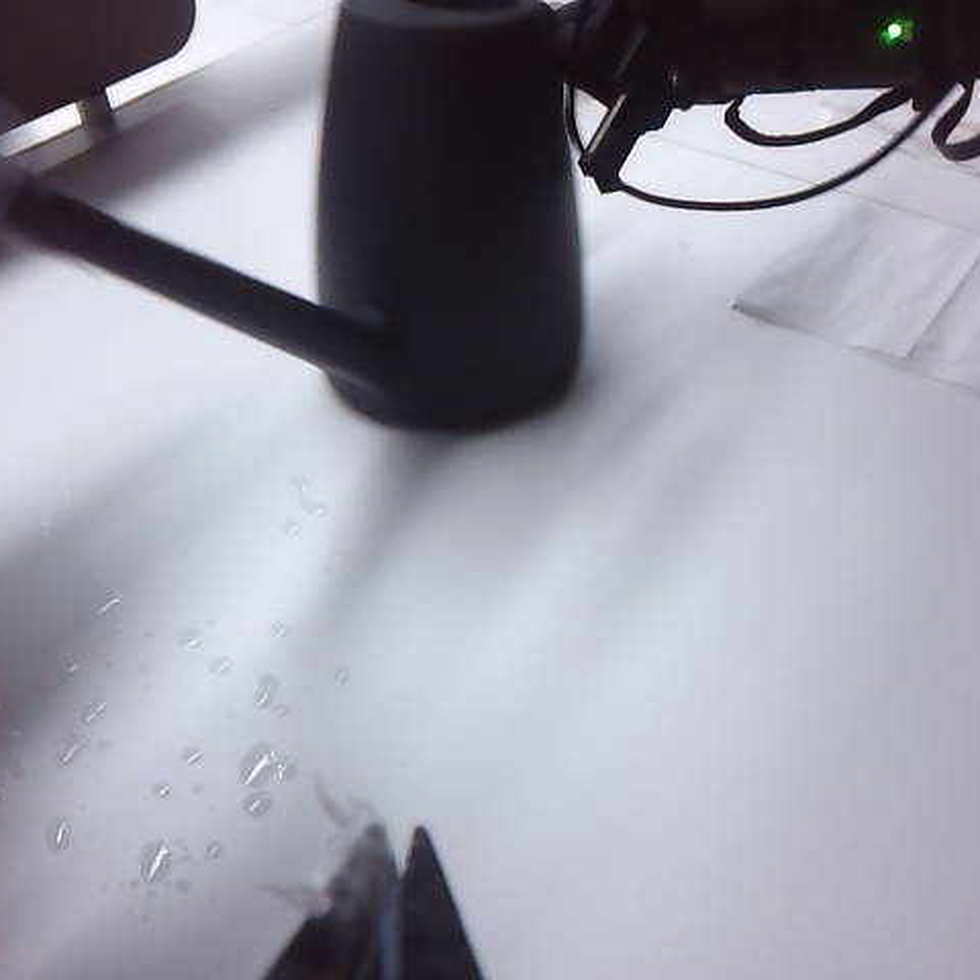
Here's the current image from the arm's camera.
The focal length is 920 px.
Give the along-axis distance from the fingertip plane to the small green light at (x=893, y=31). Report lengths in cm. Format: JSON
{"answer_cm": 32.3}

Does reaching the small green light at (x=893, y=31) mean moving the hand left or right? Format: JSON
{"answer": "right"}

